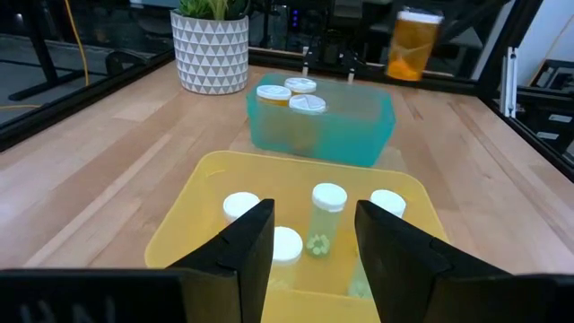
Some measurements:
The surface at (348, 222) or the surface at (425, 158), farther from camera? surface at (425, 158)
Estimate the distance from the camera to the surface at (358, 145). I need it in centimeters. 36.8
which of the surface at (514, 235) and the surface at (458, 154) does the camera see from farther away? surface at (458, 154)
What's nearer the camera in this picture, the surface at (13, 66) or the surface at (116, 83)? surface at (116, 83)
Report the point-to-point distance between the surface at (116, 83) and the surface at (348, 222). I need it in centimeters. 47.7
